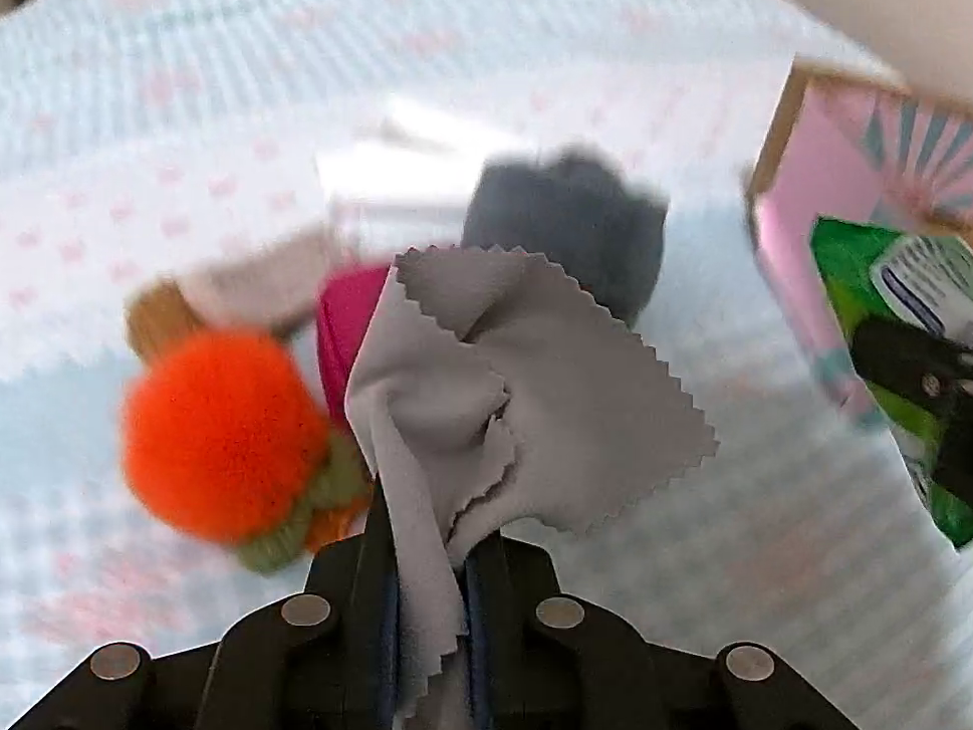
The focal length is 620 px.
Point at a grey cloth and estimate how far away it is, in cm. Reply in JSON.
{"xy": [568, 209], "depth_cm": 26.0}
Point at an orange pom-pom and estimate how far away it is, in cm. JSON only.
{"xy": [228, 431], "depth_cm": 19.0}
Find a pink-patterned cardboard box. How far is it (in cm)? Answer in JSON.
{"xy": [859, 150], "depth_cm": 24.4}
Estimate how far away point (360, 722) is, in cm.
6.4
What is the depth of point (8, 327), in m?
0.273
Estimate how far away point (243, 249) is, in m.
0.314
